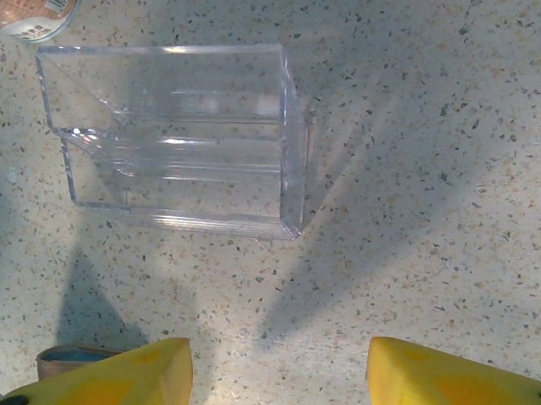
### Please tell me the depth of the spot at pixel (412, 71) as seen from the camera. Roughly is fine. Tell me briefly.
182 millimeters, roughly.

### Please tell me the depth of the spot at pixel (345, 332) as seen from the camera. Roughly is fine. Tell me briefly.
205 millimeters, roughly.

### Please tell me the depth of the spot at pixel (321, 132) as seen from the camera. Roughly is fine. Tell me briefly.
194 millimeters, roughly.

